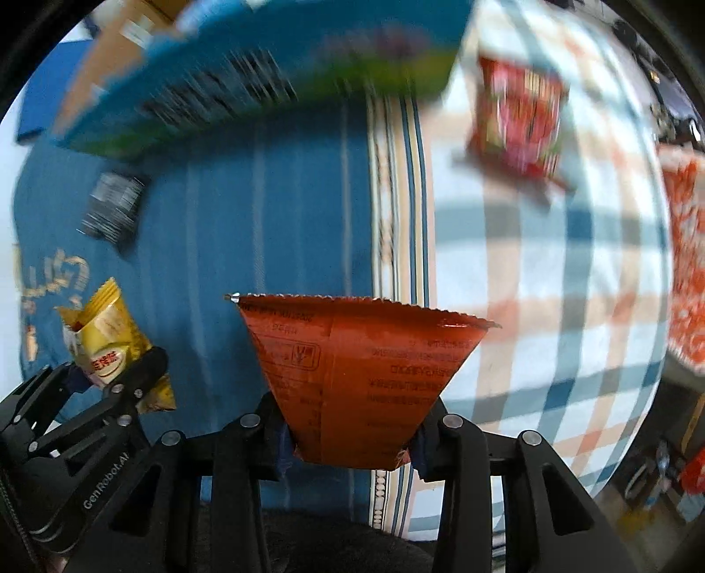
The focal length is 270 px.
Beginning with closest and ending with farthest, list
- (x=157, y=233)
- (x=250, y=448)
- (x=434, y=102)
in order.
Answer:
1. (x=250, y=448)
2. (x=434, y=102)
3. (x=157, y=233)

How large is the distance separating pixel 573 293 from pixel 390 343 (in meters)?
0.203

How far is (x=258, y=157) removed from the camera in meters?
0.186

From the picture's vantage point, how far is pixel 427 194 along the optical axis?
17.6 centimetres

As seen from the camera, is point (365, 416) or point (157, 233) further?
point (157, 233)

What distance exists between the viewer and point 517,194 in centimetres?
16.7

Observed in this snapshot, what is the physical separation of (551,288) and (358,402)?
19.0 cm

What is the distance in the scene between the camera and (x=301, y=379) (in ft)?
0.228

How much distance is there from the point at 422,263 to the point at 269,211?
0.388 ft

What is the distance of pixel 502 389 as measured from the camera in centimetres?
18.8

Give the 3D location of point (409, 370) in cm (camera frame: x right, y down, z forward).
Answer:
(1.4, 1.9, 6.6)

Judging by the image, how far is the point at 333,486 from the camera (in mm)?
218

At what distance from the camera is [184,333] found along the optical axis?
20.9 centimetres

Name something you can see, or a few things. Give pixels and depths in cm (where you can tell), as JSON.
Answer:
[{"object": "yellow packet", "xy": [110, 344]}, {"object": "plaid cloth", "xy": [550, 264], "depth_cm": 17.0}, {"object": "red packet", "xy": [520, 118]}, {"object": "orange-red snack packet", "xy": [357, 370], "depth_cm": 6.7}]

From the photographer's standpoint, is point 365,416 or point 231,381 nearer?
point 365,416

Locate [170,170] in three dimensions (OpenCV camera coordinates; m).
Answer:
(-0.173, -0.118, 0.194)

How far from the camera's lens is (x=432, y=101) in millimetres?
165

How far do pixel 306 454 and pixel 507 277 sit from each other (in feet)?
0.574
